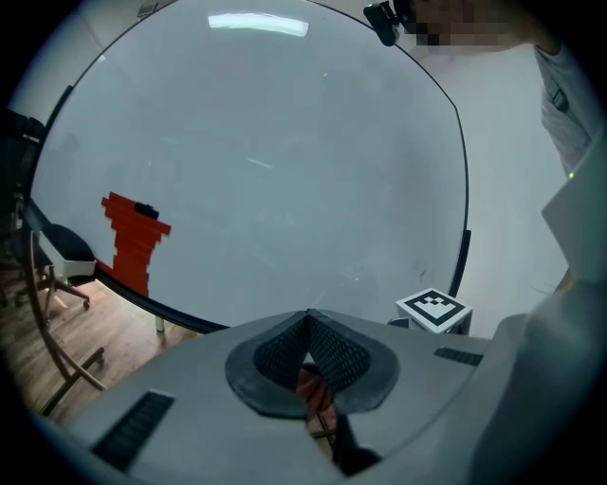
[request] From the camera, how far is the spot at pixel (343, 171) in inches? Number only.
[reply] 6.6
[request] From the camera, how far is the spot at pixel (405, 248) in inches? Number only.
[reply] 8.3
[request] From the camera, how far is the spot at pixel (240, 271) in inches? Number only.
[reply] 5.8
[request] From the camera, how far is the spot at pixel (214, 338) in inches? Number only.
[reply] 2.5
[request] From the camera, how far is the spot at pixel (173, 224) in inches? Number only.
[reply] 4.8
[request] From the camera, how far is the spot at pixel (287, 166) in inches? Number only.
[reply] 5.9
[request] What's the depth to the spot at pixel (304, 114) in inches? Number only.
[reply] 5.8
